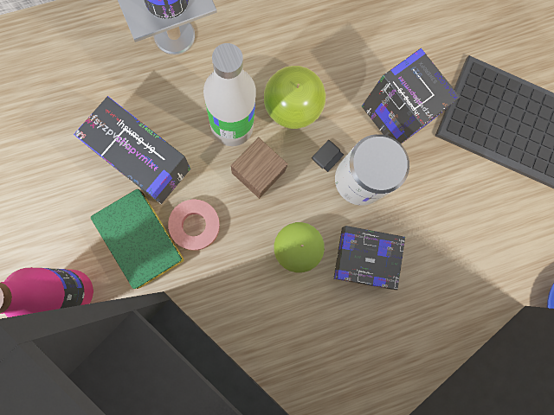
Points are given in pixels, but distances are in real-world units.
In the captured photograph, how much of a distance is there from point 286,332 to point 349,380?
0.105 metres

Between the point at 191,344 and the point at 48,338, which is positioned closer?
the point at 48,338

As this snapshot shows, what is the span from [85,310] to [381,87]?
467 millimetres

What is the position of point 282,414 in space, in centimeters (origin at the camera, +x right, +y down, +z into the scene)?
(0.7, 26.7, 68.0)

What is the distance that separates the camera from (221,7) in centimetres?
76.4

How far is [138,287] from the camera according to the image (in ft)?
2.218

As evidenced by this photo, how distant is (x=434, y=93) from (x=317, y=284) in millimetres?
289

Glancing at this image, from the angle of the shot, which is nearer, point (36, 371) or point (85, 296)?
point (36, 371)

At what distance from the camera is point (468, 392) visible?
63.6 cm

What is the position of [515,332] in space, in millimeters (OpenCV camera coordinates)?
(309, 162, 684)

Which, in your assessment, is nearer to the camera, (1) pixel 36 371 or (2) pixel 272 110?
(1) pixel 36 371

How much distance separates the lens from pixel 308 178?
73.9 cm

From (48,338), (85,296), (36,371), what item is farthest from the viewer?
(85,296)

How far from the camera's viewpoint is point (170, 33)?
72.5 cm

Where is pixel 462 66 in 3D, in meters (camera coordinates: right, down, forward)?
(0.273, -0.208, 0.776)

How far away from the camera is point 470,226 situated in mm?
745

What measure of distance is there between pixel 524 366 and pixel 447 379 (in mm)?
135

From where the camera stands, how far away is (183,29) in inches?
29.44

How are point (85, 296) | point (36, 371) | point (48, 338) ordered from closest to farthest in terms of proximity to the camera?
point (36, 371), point (48, 338), point (85, 296)

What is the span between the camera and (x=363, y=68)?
2.513ft

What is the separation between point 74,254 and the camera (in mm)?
704

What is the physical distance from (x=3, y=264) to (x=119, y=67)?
311mm

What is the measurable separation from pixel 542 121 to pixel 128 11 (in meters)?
0.582
